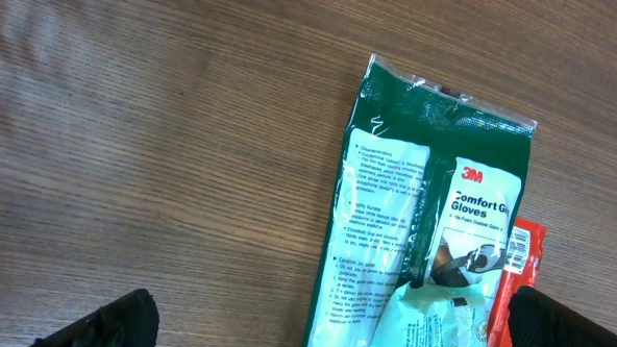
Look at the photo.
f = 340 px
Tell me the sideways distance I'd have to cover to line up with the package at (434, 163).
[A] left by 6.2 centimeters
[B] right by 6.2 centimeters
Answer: B
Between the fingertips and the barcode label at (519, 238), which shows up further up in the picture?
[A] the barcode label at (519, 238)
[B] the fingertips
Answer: A
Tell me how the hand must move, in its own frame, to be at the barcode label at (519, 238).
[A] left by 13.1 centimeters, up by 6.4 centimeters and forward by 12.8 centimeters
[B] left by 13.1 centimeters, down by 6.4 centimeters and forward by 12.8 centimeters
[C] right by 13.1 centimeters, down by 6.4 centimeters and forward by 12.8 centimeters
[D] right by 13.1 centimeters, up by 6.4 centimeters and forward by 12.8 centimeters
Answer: C
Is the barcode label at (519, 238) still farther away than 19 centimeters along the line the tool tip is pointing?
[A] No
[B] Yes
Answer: A
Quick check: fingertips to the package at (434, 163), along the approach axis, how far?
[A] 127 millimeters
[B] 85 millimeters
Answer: A
